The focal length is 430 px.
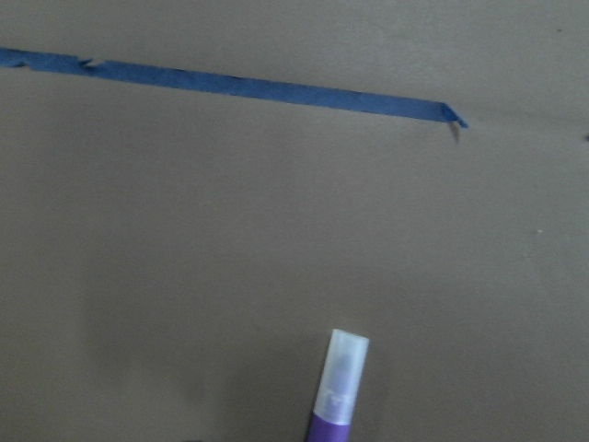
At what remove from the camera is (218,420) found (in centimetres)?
18.6

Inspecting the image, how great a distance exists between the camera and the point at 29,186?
0.203 meters

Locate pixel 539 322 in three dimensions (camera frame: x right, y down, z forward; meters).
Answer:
(0.111, 0.047, 0.193)

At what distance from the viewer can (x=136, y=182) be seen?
0.667ft

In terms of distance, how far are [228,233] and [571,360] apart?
0.545 feet

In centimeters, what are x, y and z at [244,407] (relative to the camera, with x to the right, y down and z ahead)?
(-2.3, 8.3, 18.7)

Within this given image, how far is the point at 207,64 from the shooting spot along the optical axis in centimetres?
21.3

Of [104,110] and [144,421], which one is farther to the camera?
[104,110]

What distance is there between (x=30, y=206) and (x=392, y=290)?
0.174 meters

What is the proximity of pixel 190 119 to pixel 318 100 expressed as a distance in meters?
0.063

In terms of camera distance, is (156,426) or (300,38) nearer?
(156,426)

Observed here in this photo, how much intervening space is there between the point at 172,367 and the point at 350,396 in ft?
0.259

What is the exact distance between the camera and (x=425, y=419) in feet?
0.611

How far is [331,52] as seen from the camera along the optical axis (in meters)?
0.214

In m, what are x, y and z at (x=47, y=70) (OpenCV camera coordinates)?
(-0.124, -0.075, 0.212)

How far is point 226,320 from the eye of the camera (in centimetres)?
19.3

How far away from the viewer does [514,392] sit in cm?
18.8

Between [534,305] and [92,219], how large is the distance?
209mm

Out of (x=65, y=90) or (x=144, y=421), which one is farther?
(x=65, y=90)

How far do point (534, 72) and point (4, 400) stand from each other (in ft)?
0.964

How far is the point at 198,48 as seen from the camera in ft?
0.703
